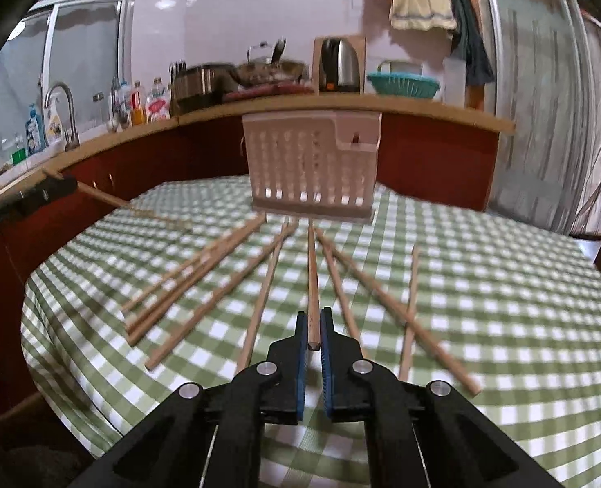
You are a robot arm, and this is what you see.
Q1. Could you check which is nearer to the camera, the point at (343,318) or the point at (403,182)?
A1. The point at (343,318)

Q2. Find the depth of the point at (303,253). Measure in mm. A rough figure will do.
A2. Roughly 282 mm

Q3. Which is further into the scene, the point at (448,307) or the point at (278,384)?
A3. The point at (448,307)

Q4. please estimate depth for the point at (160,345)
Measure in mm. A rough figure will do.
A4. Roughly 176 mm

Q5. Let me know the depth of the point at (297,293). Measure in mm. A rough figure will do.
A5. Roughly 226 mm

